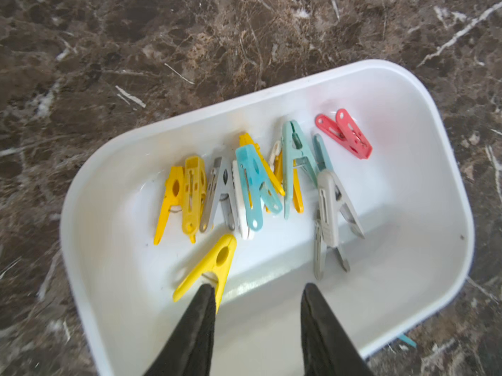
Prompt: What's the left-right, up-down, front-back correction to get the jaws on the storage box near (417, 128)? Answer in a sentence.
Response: Seen from the gripper's frame, the fingertips reach the storage box by moving 122 millimeters right, 29 millimeters up and 110 millimeters forward.

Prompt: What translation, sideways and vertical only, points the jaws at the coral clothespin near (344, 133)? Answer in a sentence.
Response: To face the coral clothespin near (344, 133) head-on, the hand should translate 74 millimeters right and 19 millimeters up.

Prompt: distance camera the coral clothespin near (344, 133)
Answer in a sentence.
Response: From where the picture was taken, the coral clothespin near (344, 133) is about 200 millimeters away.

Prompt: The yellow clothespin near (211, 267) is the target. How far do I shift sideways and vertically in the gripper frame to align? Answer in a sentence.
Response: The in-plane displacement from the gripper axis to the yellow clothespin near (211, 267) amounts to 34 millimeters left and 55 millimeters down.

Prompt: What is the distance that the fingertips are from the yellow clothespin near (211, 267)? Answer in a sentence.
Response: The yellow clothespin near (211, 267) is located 90 millimeters from the end effector's fingertips.

